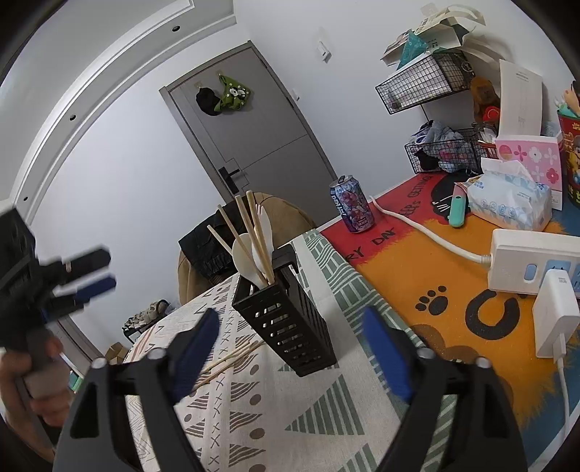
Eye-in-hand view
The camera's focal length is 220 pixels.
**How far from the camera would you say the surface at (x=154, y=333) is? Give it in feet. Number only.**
1.8

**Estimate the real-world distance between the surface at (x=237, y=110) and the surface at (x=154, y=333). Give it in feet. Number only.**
5.4

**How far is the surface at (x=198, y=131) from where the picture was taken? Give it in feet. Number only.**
4.9

